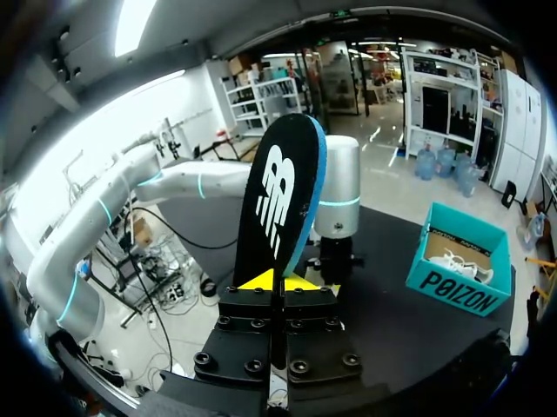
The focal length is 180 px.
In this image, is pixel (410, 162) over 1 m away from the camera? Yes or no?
yes
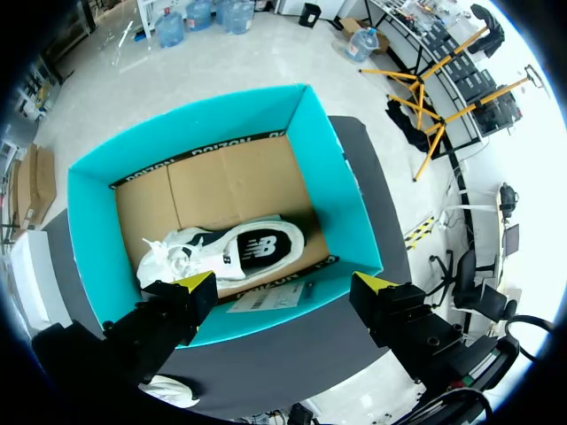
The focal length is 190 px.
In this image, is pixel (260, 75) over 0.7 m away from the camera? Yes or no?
yes
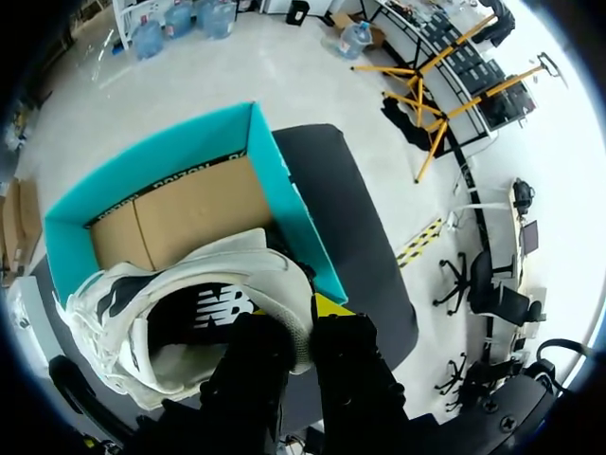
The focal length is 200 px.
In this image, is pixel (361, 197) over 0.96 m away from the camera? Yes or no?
no
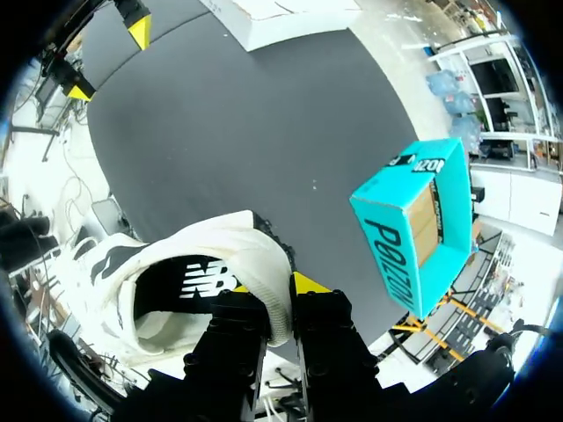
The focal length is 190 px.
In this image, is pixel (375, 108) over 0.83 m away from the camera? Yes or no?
no
